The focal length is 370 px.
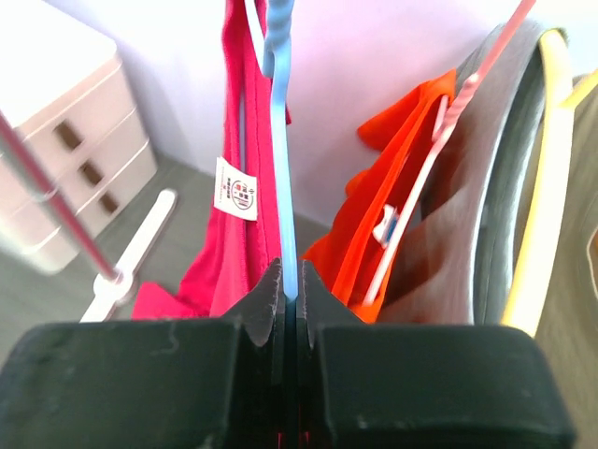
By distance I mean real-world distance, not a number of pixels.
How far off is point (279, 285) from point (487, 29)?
1.154ft

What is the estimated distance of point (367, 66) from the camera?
0.418 metres

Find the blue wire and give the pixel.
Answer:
[290, 285]

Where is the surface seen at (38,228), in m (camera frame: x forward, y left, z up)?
(0.510, 0.369, -0.007)

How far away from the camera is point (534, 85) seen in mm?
203

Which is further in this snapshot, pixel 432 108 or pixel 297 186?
pixel 297 186

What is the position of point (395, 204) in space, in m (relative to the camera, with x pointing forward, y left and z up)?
(0.270, -0.070, 0.015)

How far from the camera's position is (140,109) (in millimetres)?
657

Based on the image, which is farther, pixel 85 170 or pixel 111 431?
pixel 85 170

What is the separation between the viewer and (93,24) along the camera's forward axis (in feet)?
1.785

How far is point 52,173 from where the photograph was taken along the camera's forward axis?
0.489 meters

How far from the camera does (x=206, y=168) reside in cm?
71.9

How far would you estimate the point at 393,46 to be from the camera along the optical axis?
387 mm

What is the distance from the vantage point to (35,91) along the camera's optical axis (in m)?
0.445

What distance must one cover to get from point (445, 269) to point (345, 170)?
0.365 meters

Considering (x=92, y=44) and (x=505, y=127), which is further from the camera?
(x=92, y=44)

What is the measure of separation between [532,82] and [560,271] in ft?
0.583

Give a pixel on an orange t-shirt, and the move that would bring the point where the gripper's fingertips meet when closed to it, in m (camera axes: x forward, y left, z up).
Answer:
(392,196), offset (0.123, -0.072, 0.038)

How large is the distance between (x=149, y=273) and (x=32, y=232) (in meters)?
0.171

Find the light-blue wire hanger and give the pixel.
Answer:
(283, 196)
